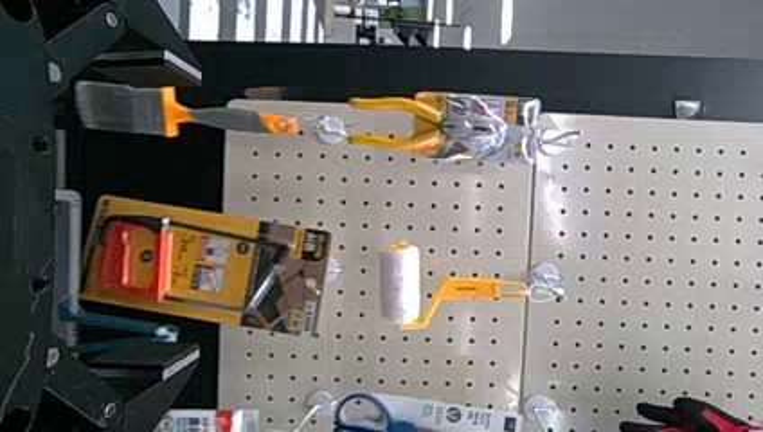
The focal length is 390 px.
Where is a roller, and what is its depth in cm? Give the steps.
Pixel: (402, 256)
Edge pixels: (380, 283), (420, 283)
Span in the image = 420 - 380 = 40 px
Actual span ~ 4.1 cm
Depth = focal length * actual span / span in the image = 390 * 4.1 / 40 = 40.0 cm
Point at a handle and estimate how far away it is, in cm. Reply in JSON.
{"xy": [231, 119], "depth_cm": 40.8}
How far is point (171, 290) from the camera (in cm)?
43.4
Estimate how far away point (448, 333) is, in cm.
50.7
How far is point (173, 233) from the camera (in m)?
0.438
